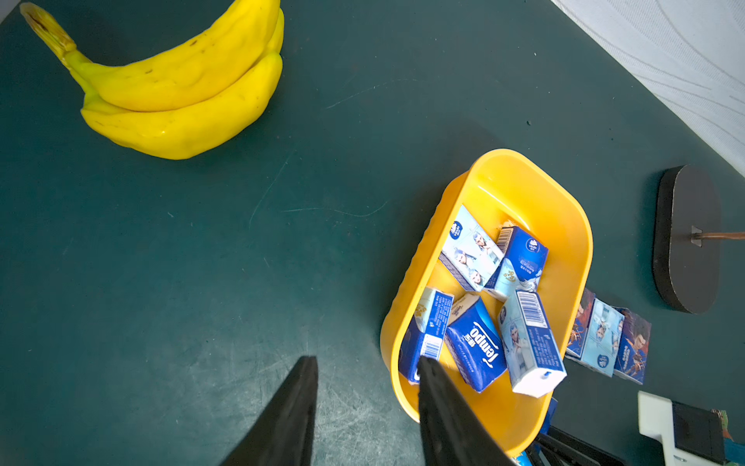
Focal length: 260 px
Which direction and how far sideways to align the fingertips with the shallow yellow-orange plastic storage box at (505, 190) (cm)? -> 15.8 cm right
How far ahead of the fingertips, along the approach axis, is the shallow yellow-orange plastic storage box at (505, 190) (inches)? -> 8.8 in
